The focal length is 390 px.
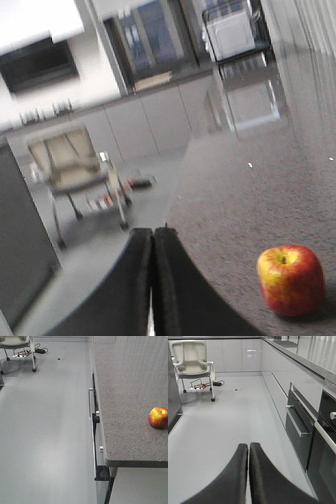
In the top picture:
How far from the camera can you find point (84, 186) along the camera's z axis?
280.0cm

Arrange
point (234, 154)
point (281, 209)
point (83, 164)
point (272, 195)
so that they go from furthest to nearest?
1. point (83, 164)
2. point (234, 154)
3. point (272, 195)
4. point (281, 209)

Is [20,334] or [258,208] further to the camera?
[20,334]

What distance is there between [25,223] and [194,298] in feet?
7.942

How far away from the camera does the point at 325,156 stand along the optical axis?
2.719ft

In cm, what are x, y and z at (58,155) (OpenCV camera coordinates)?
(-75.3, -8.5, 269.6)

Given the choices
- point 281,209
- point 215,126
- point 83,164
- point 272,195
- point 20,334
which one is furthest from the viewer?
point 83,164

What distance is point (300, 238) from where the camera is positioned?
1.874 ft

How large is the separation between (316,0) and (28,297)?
2.164 meters

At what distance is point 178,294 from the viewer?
0.086 m

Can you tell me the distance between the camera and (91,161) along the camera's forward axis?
2.728m

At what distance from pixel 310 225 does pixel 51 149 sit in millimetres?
2320

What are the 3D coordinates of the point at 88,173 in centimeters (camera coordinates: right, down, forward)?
(-56.7, 3.7, 279.0)

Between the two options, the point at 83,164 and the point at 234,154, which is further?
the point at 83,164

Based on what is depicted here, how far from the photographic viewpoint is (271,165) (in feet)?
2.887

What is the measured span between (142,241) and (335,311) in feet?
1.243

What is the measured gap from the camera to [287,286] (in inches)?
15.98

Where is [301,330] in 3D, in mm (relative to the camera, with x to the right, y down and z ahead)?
(133, 164, 410)

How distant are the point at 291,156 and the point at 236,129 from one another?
38.8 centimetres

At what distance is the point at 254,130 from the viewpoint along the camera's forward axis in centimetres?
119.2

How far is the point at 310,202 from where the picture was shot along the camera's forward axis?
2.183 feet

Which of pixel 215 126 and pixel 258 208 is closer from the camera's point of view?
pixel 258 208

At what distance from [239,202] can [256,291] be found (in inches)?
10.63
